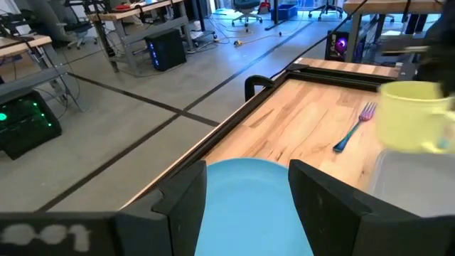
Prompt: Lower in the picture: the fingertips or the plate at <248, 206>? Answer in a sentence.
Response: In the picture, the plate at <248, 206> appears lower than the fingertips.

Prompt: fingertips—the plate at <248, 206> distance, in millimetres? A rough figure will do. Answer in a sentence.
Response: That's about 315 mm.

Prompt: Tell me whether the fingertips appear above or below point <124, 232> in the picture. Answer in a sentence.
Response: In the picture, the fingertips are above point <124, 232>.

